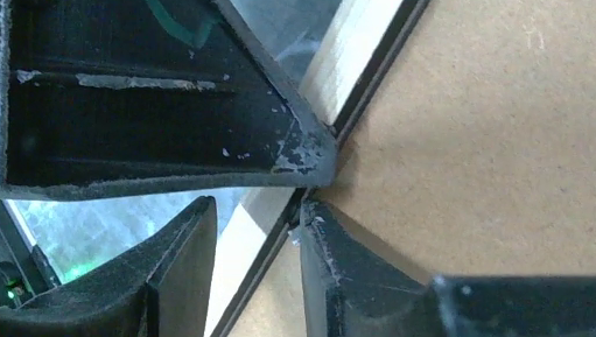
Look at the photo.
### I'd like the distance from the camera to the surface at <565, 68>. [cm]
Roughly 10.5 centimeters.

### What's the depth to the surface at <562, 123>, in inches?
Roughly 4.2 inches.

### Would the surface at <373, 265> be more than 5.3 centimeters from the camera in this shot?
Yep.

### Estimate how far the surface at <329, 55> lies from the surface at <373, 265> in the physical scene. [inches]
Roughly 2.4 inches.

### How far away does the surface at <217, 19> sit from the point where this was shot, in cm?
Roughly 10.9 centimeters.

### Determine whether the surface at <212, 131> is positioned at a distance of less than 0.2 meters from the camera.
Yep.

